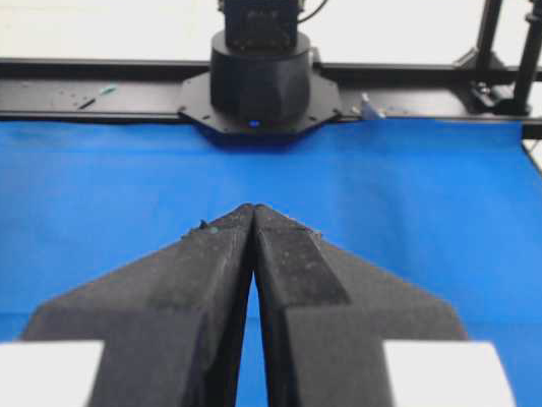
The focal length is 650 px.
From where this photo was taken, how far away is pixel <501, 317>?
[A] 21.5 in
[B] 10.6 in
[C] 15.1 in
A
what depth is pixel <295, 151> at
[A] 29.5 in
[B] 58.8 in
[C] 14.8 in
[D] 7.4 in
A
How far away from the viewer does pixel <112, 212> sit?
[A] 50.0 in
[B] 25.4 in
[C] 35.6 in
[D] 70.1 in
B
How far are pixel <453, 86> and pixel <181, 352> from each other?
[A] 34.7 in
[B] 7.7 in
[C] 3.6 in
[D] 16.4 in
A
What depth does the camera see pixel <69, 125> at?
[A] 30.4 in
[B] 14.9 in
A
